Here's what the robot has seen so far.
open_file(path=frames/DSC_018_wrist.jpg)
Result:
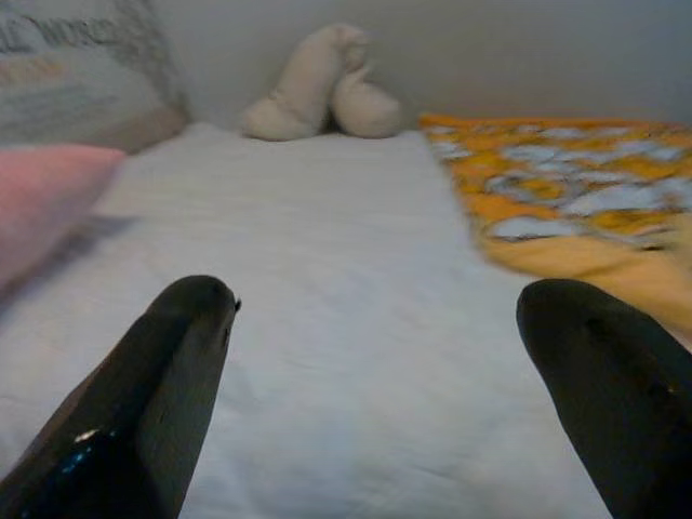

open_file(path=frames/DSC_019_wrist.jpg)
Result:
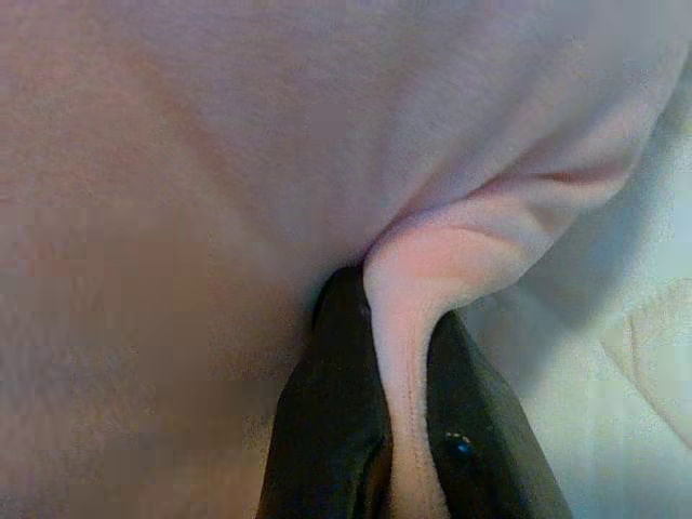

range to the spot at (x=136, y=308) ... 60 mm.
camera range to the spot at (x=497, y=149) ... 76 mm.
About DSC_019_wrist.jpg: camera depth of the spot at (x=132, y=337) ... 61 mm.
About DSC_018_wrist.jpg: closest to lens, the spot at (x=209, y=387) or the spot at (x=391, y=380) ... The spot at (x=209, y=387).
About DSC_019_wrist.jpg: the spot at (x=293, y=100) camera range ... 60 mm.
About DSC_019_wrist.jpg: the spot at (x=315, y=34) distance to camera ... 56 mm.
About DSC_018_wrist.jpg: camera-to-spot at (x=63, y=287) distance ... 525 mm.
